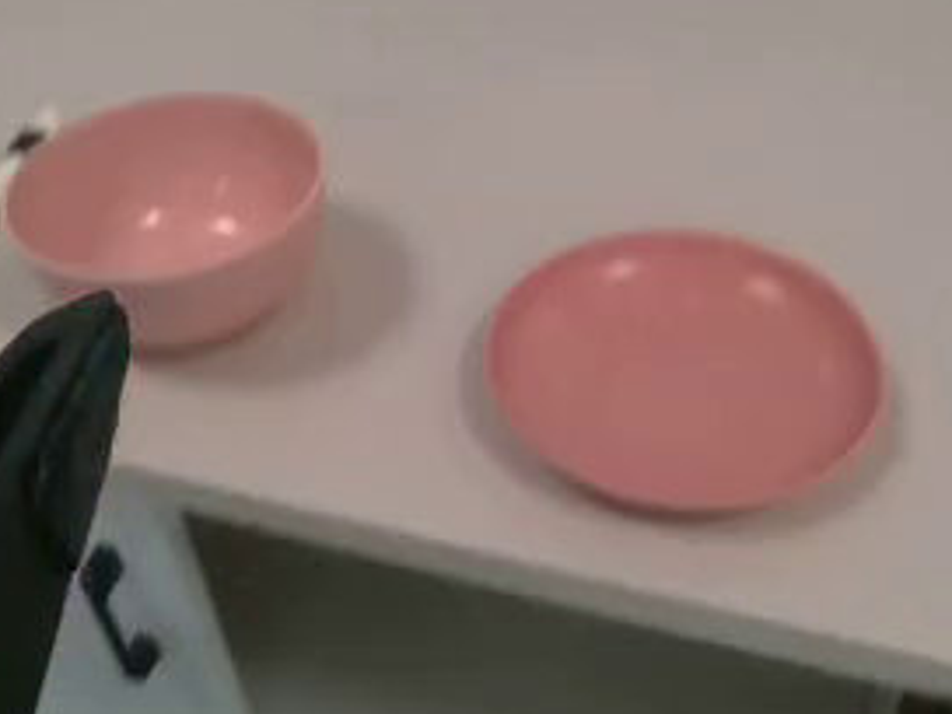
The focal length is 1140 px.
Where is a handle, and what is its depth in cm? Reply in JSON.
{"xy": [138, 652], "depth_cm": 61.9}
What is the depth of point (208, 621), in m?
0.60
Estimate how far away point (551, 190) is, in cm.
61.0
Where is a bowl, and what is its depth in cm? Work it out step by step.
Position in the image: (159, 204)
Endpoints: (5, 222), (320, 222)
Apparent span = 320 - 5 = 315 px
Actual span ~ 14.3 cm
Distance = focal length * actual span / apparent span = 1140 * 14.3 / 315 = 51.8 cm
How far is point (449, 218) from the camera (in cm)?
59.7
